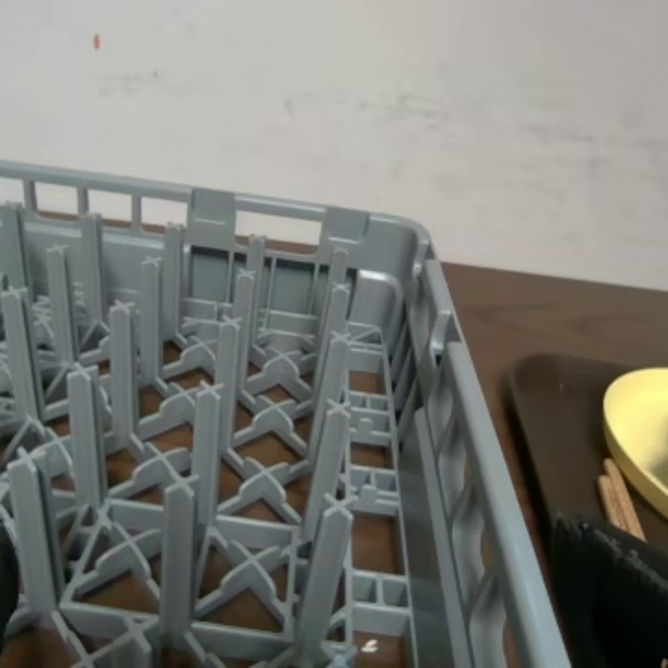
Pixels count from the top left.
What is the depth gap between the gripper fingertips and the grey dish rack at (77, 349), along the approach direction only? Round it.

about 0.27 m

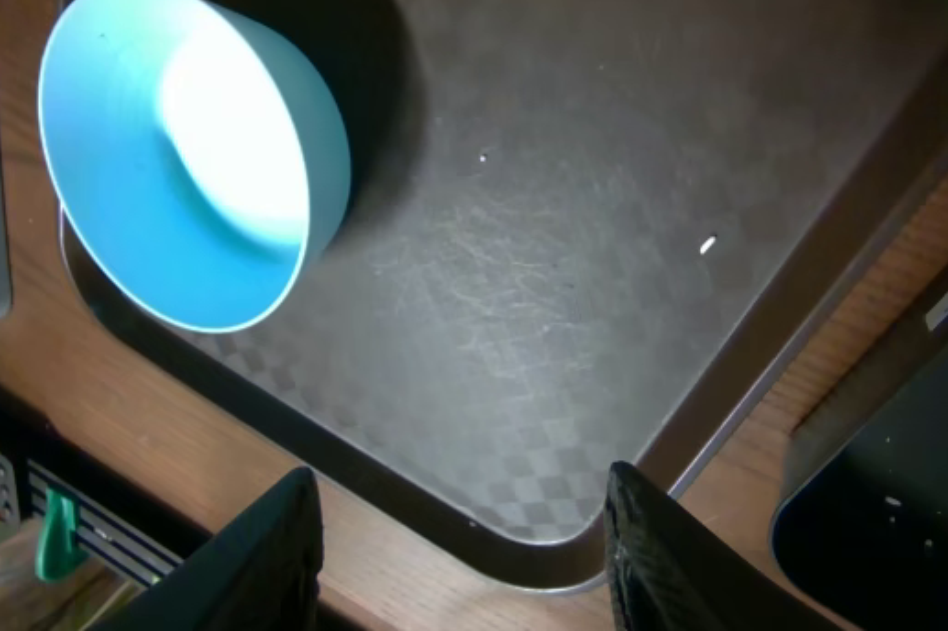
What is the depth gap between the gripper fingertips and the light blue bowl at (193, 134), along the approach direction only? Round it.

about 0.18 m

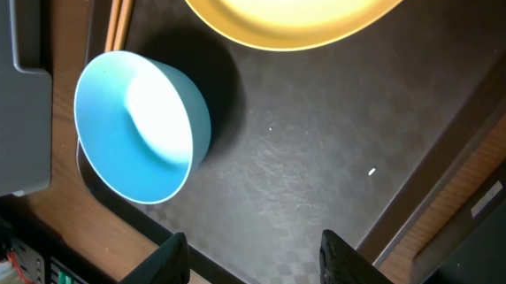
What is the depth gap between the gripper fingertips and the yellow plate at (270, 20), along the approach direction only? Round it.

about 0.14 m

